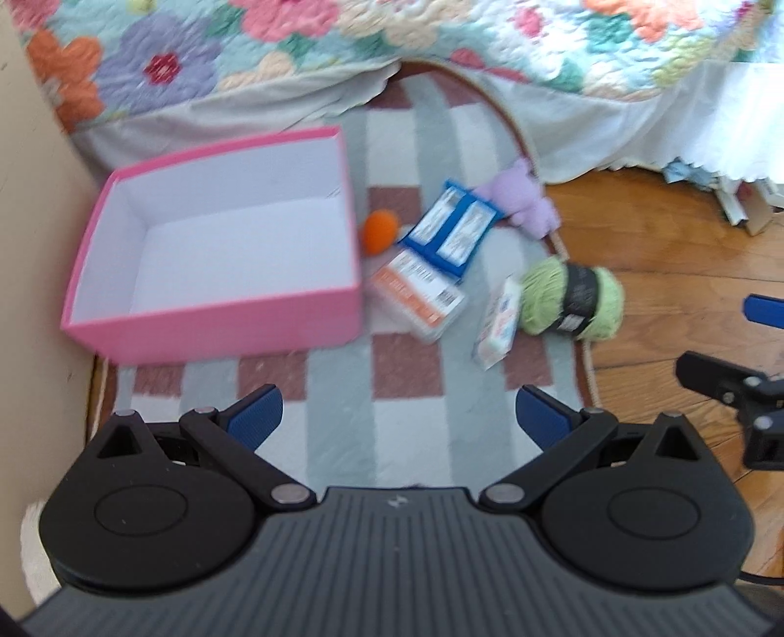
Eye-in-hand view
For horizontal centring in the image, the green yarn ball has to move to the left.
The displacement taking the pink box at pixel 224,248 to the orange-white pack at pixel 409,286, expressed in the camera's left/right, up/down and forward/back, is 8.6 inches to the right, 1.9 inches down and 1.6 inches back.
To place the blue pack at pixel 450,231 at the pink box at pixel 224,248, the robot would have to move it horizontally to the left in the image.
